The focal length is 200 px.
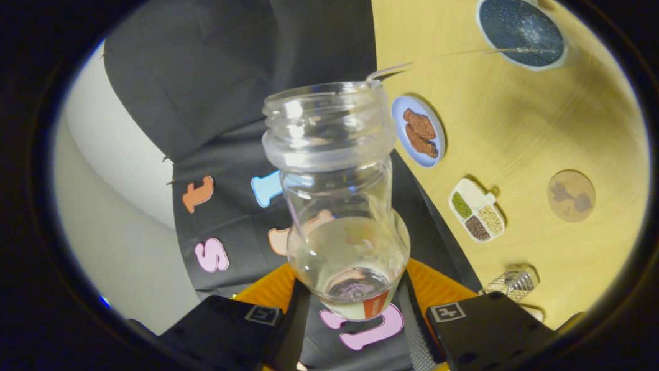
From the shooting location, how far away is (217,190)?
847mm

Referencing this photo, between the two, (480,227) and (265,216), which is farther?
(265,216)

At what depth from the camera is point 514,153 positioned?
19.9 cm

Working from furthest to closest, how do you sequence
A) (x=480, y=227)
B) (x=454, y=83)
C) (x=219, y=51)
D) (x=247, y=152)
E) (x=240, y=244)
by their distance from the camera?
(x=247, y=152)
(x=240, y=244)
(x=219, y=51)
(x=480, y=227)
(x=454, y=83)

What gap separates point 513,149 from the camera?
198 millimetres

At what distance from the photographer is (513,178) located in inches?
8.51

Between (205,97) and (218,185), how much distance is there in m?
0.455

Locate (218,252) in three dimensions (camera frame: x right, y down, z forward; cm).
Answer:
(-49.5, 33.2, 75.4)

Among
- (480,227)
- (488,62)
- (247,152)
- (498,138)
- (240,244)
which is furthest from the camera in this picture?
(247,152)

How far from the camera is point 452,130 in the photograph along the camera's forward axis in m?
0.322

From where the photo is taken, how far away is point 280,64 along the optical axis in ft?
2.125

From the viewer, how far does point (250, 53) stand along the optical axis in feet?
1.840

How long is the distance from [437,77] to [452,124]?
106 millimetres

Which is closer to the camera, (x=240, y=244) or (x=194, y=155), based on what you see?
(x=240, y=244)

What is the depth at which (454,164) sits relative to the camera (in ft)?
1.199

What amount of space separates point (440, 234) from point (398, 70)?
611 mm

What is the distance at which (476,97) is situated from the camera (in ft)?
0.732

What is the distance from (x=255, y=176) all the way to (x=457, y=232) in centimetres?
77.7

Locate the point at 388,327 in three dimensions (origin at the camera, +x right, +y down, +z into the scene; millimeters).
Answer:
(188, 602, 550)

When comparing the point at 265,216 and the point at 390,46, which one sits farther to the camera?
the point at 265,216

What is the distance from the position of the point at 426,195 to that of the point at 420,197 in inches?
0.92

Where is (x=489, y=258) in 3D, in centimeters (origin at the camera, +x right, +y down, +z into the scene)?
(36.6, 20.7, 34.1)

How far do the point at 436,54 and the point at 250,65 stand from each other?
0.669 metres
